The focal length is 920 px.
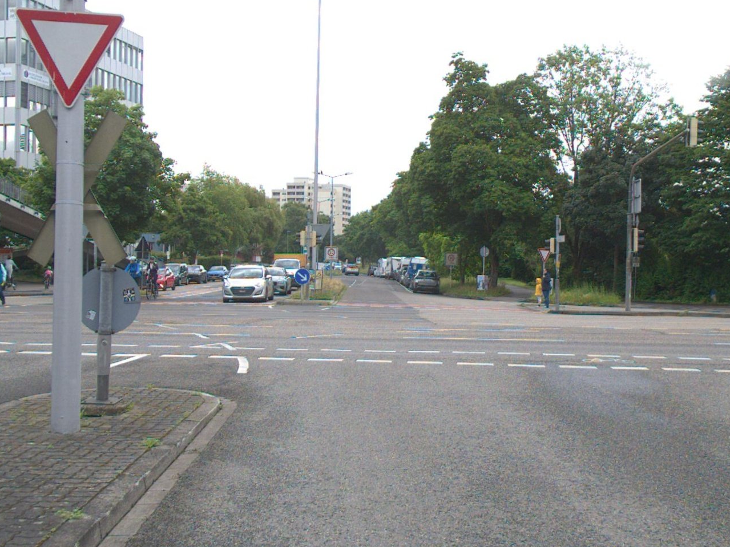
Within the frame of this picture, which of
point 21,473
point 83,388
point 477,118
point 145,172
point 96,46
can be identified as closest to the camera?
point 21,473

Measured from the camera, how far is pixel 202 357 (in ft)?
42.8

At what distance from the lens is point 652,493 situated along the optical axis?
594 centimetres

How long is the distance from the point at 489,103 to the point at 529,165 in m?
5.50

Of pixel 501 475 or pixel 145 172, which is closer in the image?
pixel 501 475

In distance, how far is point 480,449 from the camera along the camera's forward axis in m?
7.28

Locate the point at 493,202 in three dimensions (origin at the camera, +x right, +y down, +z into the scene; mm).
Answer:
(8216, -4290, 58313)

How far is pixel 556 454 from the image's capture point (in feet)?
23.1

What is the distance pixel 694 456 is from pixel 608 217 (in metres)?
46.7

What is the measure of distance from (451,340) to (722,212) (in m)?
38.4

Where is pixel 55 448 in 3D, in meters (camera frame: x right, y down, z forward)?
(-2.28, 1.23, 6.85)

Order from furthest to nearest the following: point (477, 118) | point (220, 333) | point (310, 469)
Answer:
point (477, 118), point (220, 333), point (310, 469)

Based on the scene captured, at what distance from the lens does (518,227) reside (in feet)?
187

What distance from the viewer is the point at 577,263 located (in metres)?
60.4

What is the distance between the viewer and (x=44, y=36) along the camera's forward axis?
737 centimetres

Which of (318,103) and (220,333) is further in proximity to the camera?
(318,103)

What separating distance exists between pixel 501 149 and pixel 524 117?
9157mm

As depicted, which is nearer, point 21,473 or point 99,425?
point 21,473

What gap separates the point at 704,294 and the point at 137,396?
4468cm

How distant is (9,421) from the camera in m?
7.89

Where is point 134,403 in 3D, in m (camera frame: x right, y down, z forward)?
(-2.15, 1.15, 8.66)

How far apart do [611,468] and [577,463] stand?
0.27m

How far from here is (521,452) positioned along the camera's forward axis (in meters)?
7.18
